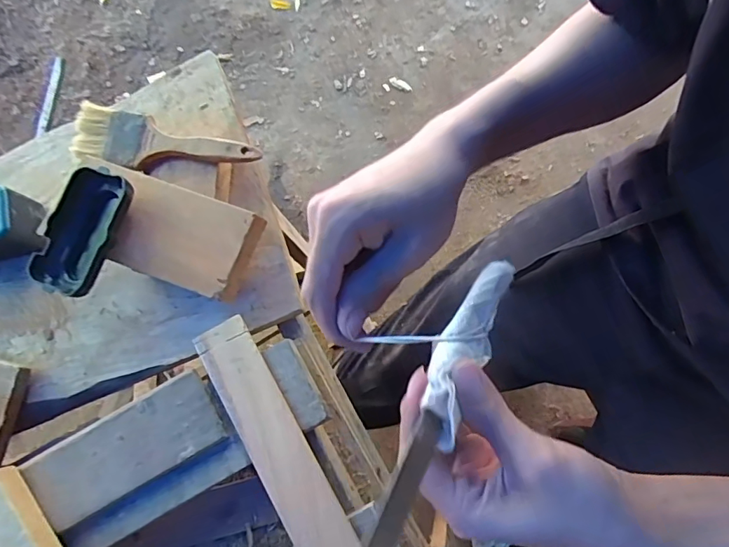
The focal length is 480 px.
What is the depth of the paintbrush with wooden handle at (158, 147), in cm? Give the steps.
Opposite edges: (75, 118), (259, 160)
True span ≈ 18.0 cm
Span in the image = √((259 - 75)² + (160 - 118)²) = 189 px
Distance = focal length · true span / span in the image = 480 · 18.0 / 189 = 45.7 cm
